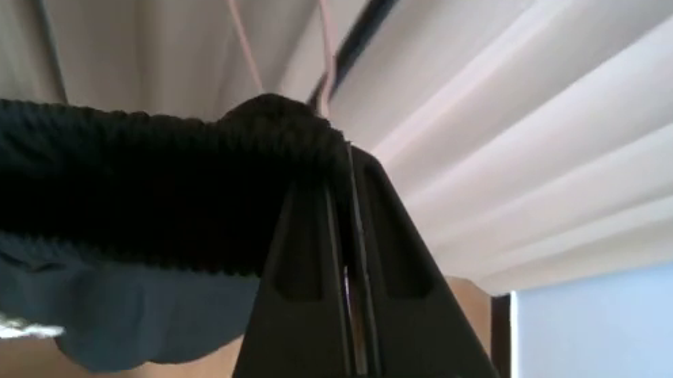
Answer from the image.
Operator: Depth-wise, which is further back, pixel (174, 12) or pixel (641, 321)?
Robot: Pixel (641, 321).
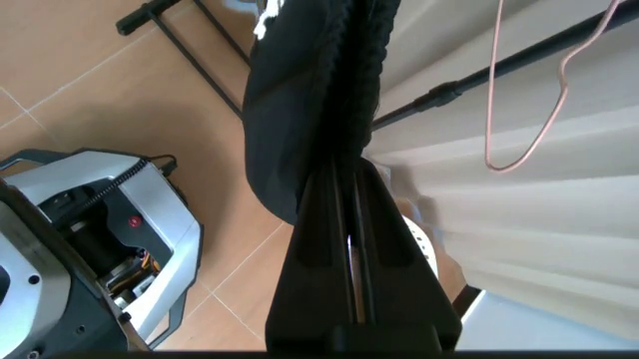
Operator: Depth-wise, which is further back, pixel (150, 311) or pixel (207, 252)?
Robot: Pixel (207, 252).
